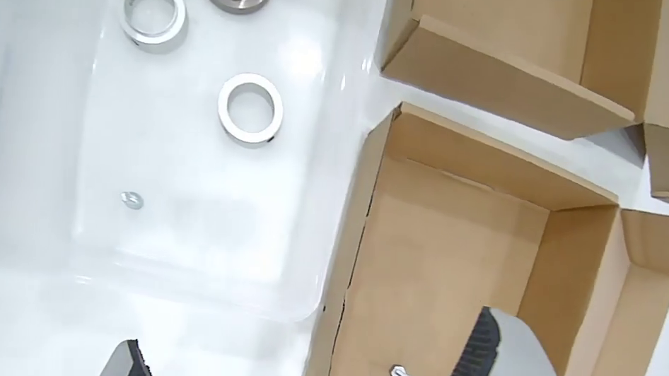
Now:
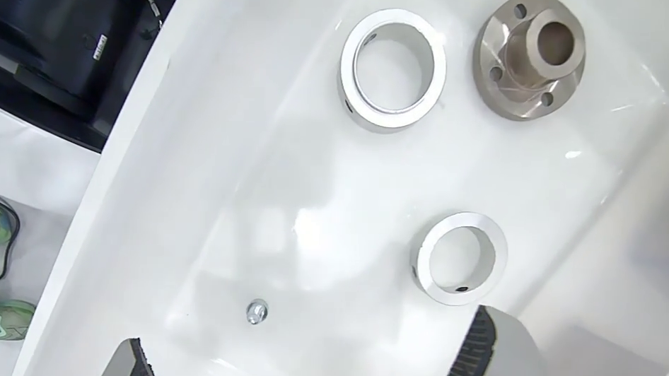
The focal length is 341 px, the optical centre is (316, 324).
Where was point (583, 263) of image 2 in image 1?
[348, 87]
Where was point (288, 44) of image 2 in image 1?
[84, 23]
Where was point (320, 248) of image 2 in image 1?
[158, 141]
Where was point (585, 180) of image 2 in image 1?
[316, 33]
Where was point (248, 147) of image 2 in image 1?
[83, 91]
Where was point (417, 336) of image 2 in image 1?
[257, 181]
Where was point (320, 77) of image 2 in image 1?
[111, 33]
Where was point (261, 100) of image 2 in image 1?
[80, 60]
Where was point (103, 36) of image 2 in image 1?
out of view
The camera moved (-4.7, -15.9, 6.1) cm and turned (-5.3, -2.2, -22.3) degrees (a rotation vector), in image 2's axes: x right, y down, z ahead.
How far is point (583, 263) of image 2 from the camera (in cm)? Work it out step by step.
Match in image 1: (348, 87)
Lens distortion: too large to triangulate
Estimated depth: about 19.5 cm
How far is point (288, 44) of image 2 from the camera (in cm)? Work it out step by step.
Match in image 1: (84, 23)
Lens distortion: too large to triangulate
Estimated depth: about 15.4 cm
